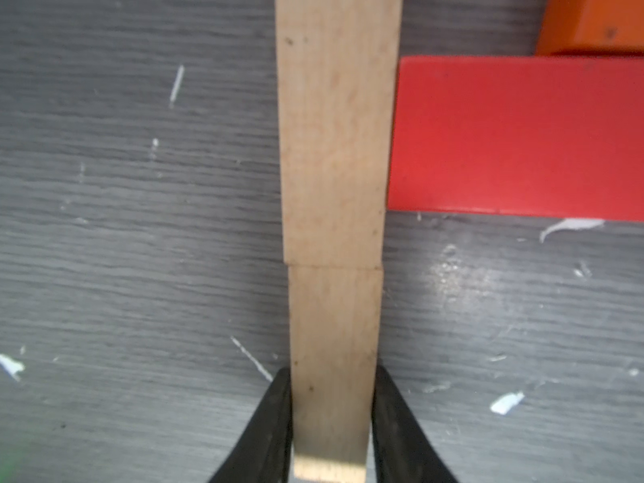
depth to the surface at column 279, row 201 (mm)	77
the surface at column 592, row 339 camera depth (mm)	82
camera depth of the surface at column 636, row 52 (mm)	50
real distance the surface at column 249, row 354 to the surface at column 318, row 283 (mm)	46
